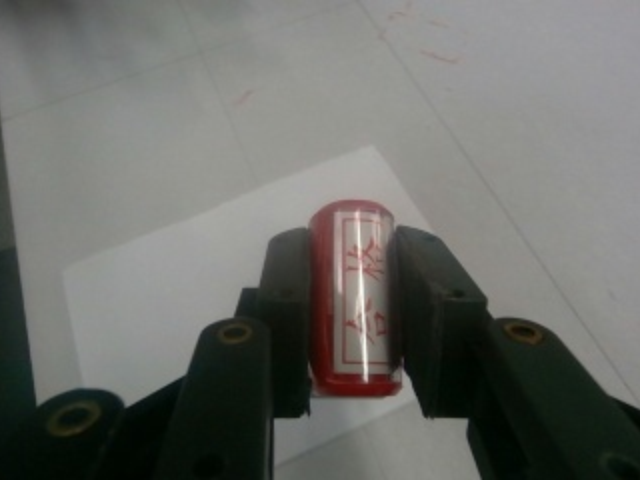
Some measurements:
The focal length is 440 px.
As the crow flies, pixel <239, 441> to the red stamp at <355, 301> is 4 cm.
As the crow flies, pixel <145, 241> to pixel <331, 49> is 14 cm.
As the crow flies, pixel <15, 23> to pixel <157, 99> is 11 cm.
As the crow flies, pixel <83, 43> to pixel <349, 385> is 24 cm.
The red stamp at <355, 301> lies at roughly 9 cm from the camera.
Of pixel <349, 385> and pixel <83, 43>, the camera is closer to pixel <349, 385>.
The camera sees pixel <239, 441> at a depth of 5 cm.
